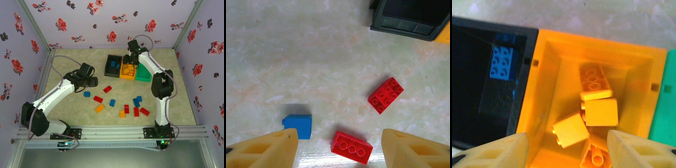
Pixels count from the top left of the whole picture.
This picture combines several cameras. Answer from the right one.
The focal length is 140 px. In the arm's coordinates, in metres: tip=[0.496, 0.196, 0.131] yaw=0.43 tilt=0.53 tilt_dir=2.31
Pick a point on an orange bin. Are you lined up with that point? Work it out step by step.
Orange bin: pixel (547, 88)
Going straight down, the gripper lands at: (578, 117)
Error right in the picture ~ -0.037 m
Error up in the picture ~ 0.038 m
Picture right, in the arm's axes = (cos(yaw), sin(yaw)) = (cos(0.43), sin(0.43)) = (0.909, 0.417)
Picture up, in the arm's axes = (-sin(yaw), cos(yaw)) = (-0.417, 0.909)
Move = error right * picture right + error up * picture up = -0.037 * (0.909, 0.417) + 0.038 * (-0.417, 0.909) = (-0.049, 0.019) m
Goal = tip + move = (0.496, 0.196) + (-0.049, 0.019) = (0.447, 0.215) m
Length of the move = sqrt((-0.049)**2 + 0.019**2) = 0.053 m
Lined up (within 0.02 m)? 0.053 >= 0.02, so no
